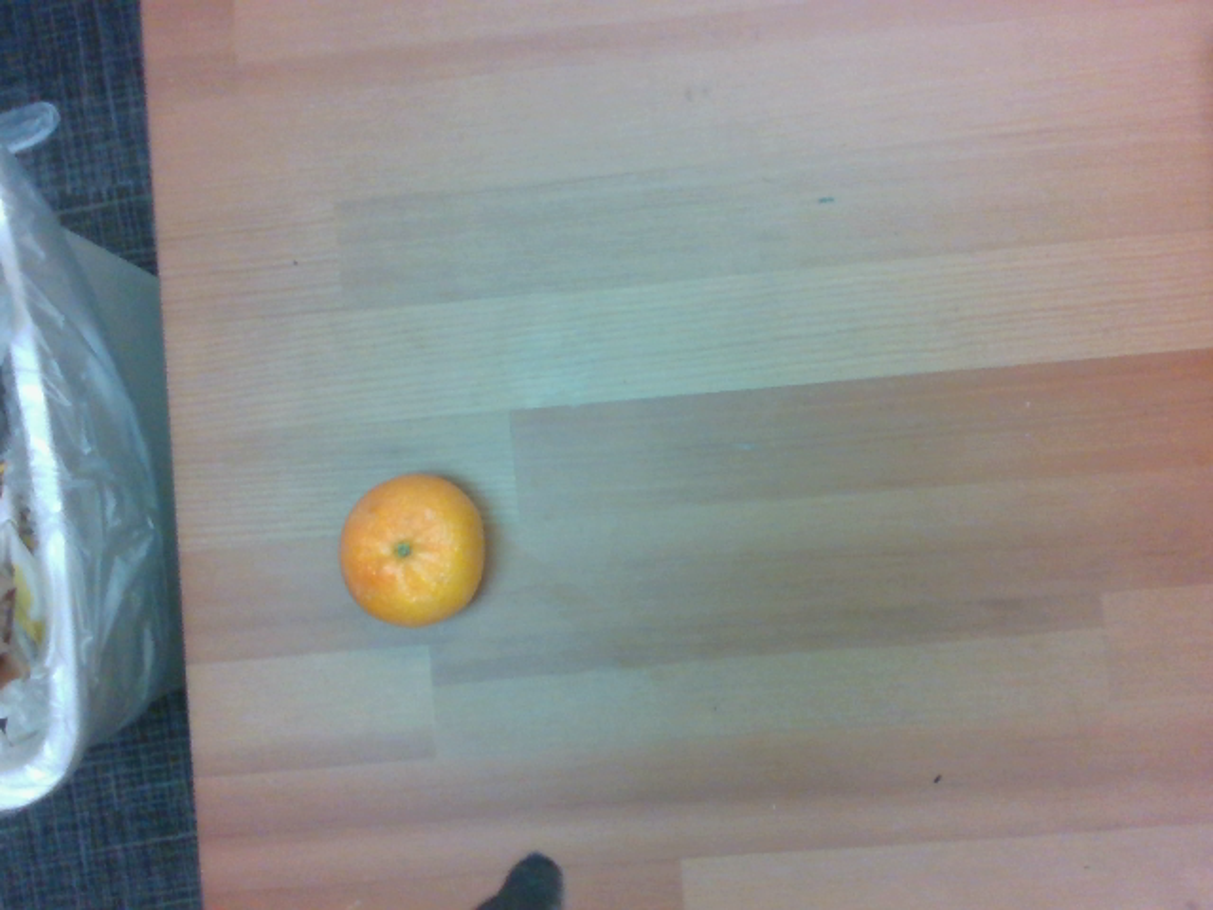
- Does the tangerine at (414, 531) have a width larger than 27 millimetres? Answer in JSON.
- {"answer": true}
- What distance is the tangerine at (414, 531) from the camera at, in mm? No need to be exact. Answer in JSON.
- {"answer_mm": 407}
